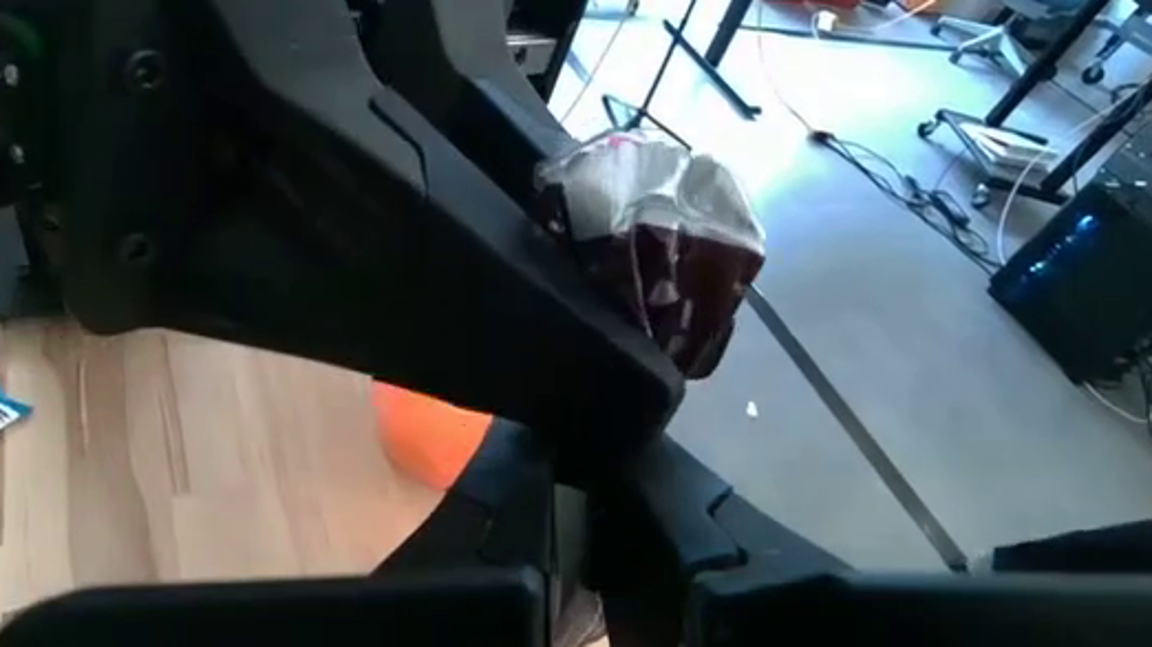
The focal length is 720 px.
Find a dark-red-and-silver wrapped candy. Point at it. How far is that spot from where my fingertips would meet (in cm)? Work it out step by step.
Where the fingertips would meet: at (584, 431), depth ≈ 10.9 cm
Dark-red-and-silver wrapped candy: at (660, 244), depth ≈ 8.6 cm
Forward = object depth − fingertip depth = 8.6 − 10.9 = -2.3 cm
Right of the fingertips ≈ 0.7 cm
Down from the fingertips ≈ -2.6 cm
Total distance = √(forward² + right² + down²) = √((-2.3)² + 0.7² + (-2.6)²) = 3.5 cm
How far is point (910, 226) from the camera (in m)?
2.810
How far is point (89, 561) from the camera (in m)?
0.411
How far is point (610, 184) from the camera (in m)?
0.087
